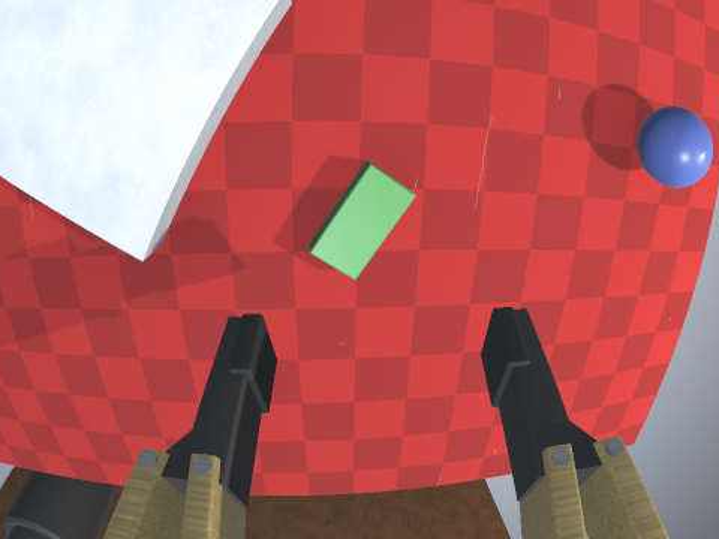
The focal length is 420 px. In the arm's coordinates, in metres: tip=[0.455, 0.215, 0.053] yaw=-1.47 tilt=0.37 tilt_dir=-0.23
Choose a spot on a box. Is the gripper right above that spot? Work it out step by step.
Box: at (89, 98)
Where the gripper would land: (359, 268)
Gap right in the picture: about -0.105 m
Gap up in the picture: about 0.085 m
Picture right, in the arm's axes = (cos(yaw), sin(yaw)) = (cos(-1.47), sin(-1.47)) = (0.101, -0.995)
Picture up, in the arm's axes = (-sin(yaw), cos(yaw)) = (0.995, 0.101)
Move = gap right * picture right + gap up * picture up = -0.105 * (0.101, -0.995) + 0.085 * (0.995, 0.101) = (0.074, 0.113) m
Goal = tip + move = (0.455, 0.215) + (0.074, 0.113) = (0.529, 0.328) m
Length of the move = sqrt(0.074^2 + 0.113^2) = 0.135 m
Lined up (within 0.02 m)? 0.135 >= 0.02, so no
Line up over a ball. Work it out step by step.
Ball: at (674, 147)
Where the gripper would land: (359, 268)
Gap right in the picture: about 0.149 m
Gap up in the picture: about 0.059 m
Picture right, in the arm's axes = (cos(yaw), sin(yaw)) = (cos(-1.47), sin(-1.47)) = (0.101, -0.995)
Picture up, in the arm's axes = (-sin(yaw), cos(yaw)) = (0.995, 0.101)
Move = gap right * picture right + gap up * picture up = 0.149 * (0.101, -0.995) + 0.059 * (0.995, 0.101) = (0.074, -0.142) m
Goal = tip + move = (0.455, 0.215) + (0.074, -0.142) = (0.529, 0.073) m
Length of the move = sqrt(0.074^2 + (-0.142)^2) = 0.160 m
Lined up before the move (within 0.02 m)? 0.160 >= 0.02, so no
